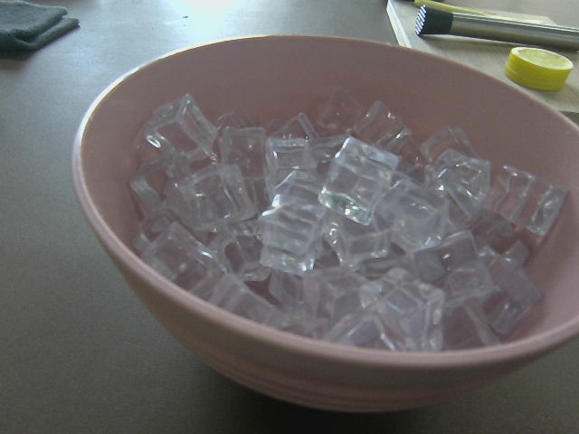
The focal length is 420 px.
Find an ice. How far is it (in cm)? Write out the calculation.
Pixel: (534, 212)
Edge pixels: (514, 223), (536, 176)
Size in pixels = √((536 − 514)² + (223 − 176)²) = 52 px
Real size ≈ 2.4 cm
Distance from the camera = focal length × real size / size in pixels = 420 × 2.4 / 52 = 19.4 cm
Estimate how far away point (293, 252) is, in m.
0.17
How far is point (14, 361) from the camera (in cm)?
18.5
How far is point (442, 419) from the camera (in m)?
0.18
